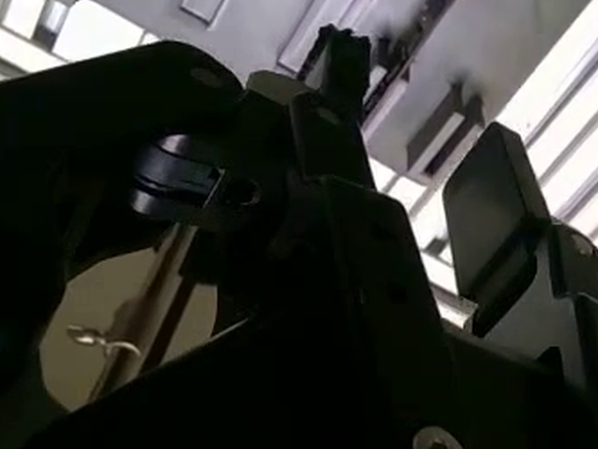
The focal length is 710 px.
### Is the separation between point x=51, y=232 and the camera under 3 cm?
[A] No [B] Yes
A

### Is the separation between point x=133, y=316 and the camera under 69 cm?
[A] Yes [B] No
A

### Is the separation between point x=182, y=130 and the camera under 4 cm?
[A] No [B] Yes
A

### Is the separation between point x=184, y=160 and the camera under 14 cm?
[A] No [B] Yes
B

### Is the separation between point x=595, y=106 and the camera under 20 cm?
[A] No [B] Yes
A

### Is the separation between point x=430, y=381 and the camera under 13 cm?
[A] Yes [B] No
A

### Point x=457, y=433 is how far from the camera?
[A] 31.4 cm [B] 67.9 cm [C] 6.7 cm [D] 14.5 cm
C

